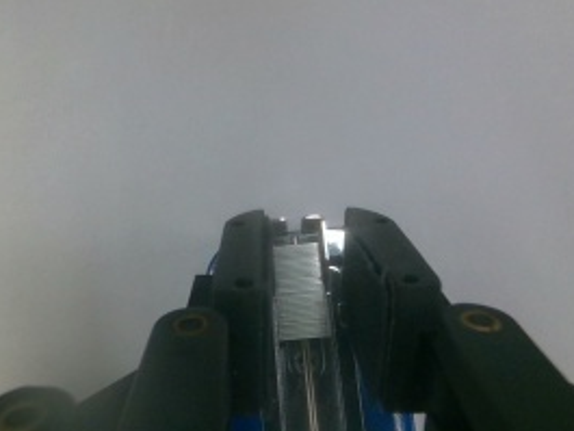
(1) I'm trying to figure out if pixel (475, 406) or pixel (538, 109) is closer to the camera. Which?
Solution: pixel (475, 406)
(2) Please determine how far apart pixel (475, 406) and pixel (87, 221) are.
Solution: 5.6 in
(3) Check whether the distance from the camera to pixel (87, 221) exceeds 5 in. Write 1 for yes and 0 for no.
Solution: 1
